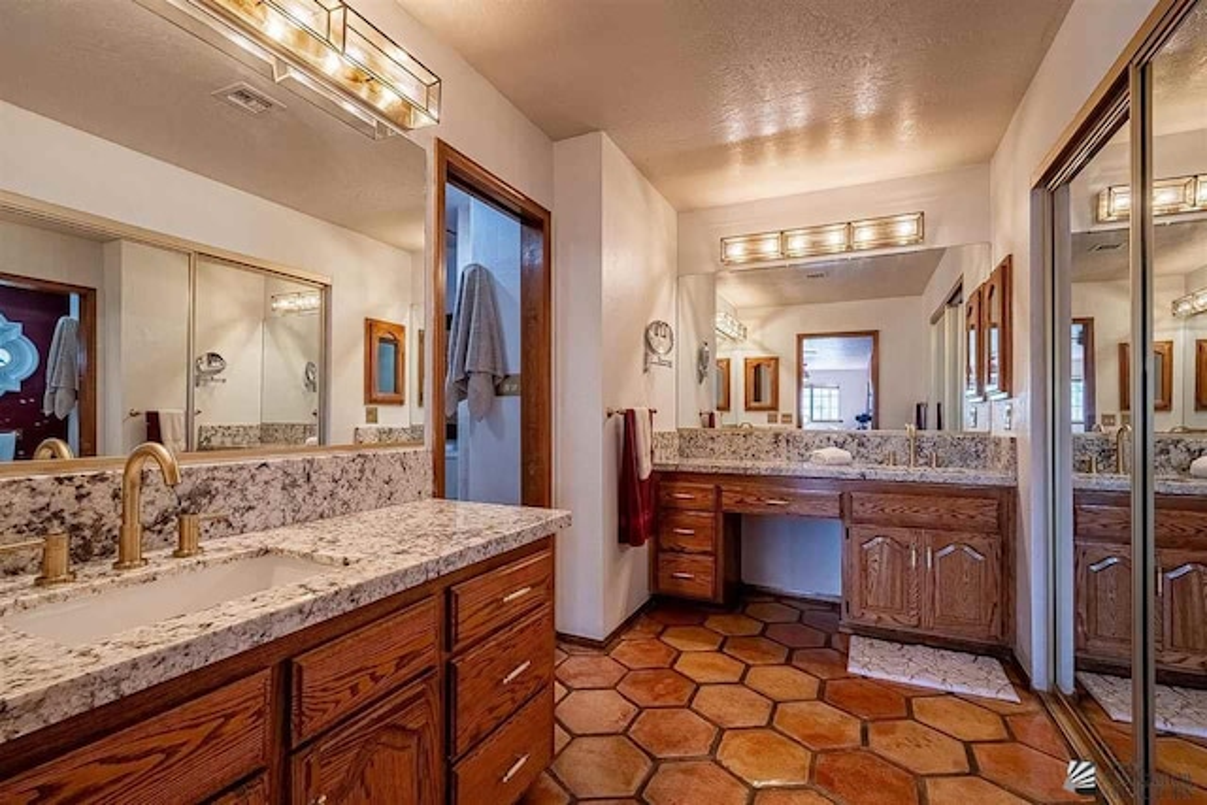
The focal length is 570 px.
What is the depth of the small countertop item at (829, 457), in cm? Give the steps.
Edges: (810, 455), (852, 456)
Real size ≈ 22.4 cm
Apparent size = √((852 − 810)² + (456 − 455)²) = 42 px
Distance from the camera = focal length × real size ÷ apparent size = 570 × 22.4 ÷ 42 = 304.0 cm
